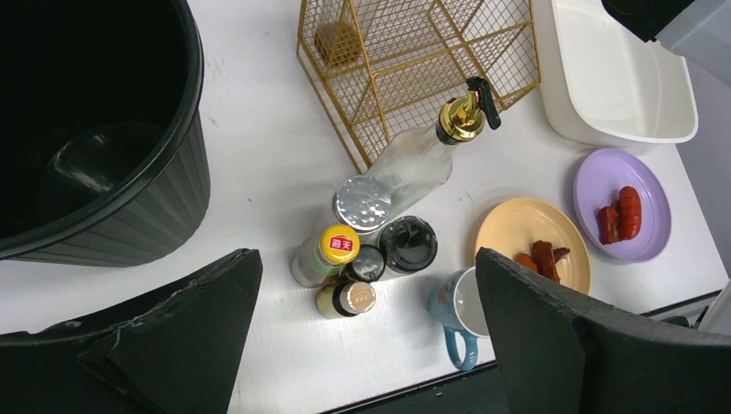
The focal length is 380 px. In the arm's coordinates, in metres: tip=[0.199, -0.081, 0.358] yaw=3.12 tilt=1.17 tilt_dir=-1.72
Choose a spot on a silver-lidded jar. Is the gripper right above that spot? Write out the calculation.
Silver-lidded jar: at (362, 203)
Where the gripper would land: (294, 297)
Error right in the picture ≈ 0.048 m
Error up in the picture ≈ 0.083 m
Picture right, in the arm's axes = (cos(yaw), sin(yaw)) = (cos(3.12), sin(3.12)) = (-1.000, 0.022)
Picture up, in the arm's axes = (-sin(yaw), cos(yaw)) = (-0.022, -1.000)
Move = error right * picture right + error up * picture up = 0.048 * (-1.000, 0.022) + 0.083 * (-0.022, -1.000) = (-0.050, -0.082) m
New position = tip + move = (0.199, -0.081) + (-0.050, -0.082) = (0.149, -0.163) m
Distance to move = sqrt((-0.050)^2 + (-0.082)^2) = 0.096 m
Lined up (within 0.02 m)? 0.096 >= 0.02, so no
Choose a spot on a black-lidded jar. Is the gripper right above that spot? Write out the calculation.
Black-lidded jar: at (408, 244)
Where the gripper would land: (294, 297)
Error right in the picture ≈ 0.109 m
Error up in the picture ≈ 0.052 m
Picture right, in the arm's axes = (cos(yaw), sin(yaw)) = (cos(3.12), sin(3.12)) = (-1.000, 0.022)
Picture up, in the arm's axes = (-sin(yaw), cos(yaw)) = (-0.022, -1.000)
Move = error right * picture right + error up * picture up = 0.109 * (-1.000, 0.022) + 0.052 * (-0.022, -1.000) = (-0.110, -0.050) m
New position = tip + move = (0.199, -0.081) + (-0.110, -0.050) = (0.089, -0.131) m
Distance to move = sqrt((-0.110)^2 + (-0.050)^2) = 0.121 m
Lined up (within 0.02 m)? 0.121 >= 0.02, so no
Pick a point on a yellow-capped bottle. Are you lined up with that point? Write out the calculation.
Yellow-capped bottle: at (332, 250)
Where the gripper would land: (294, 297)
Error right in the picture ≈ 0.013 m
Error up in the picture ≈ 0.028 m
Picture right, in the arm's axes = (cos(yaw), sin(yaw)) = (cos(3.12), sin(3.12)) = (-1.000, 0.022)
Picture up, in the arm's axes = (-sin(yaw), cos(yaw)) = (-0.022, -1.000)
Move = error right * picture right + error up * picture up = 0.013 * (-1.000, 0.022) + 0.028 * (-0.022, -1.000) = (-0.014, -0.028) m
New position = tip + move = (0.199, -0.081) + (-0.014, -0.028) = (0.185, -0.109) m
Distance to move = sqrt((-0.014)^2 + (-0.028)^2) = 0.031 m
Lined up (within 0.02 m)? 0.031 >= 0.02, so no
